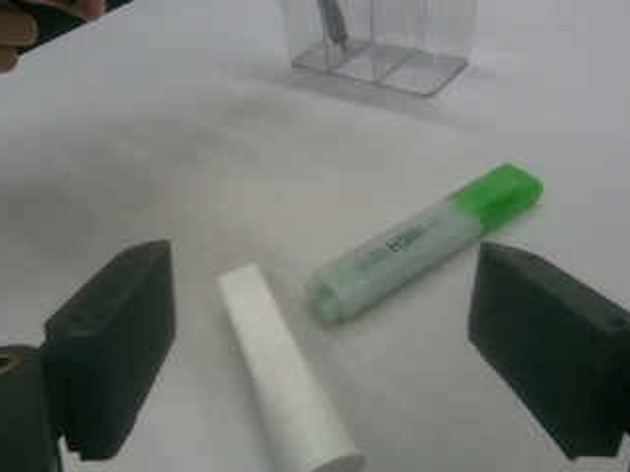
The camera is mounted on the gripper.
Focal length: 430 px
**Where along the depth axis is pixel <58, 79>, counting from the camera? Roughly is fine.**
40 centimetres

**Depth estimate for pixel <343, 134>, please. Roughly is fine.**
27 centimetres

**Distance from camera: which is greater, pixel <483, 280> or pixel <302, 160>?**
Pixel <302, 160>

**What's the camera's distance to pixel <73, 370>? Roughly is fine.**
6 centimetres

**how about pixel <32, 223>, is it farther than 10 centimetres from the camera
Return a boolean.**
True

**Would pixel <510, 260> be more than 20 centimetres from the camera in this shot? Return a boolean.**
False

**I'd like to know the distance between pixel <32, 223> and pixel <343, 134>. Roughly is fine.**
20 centimetres

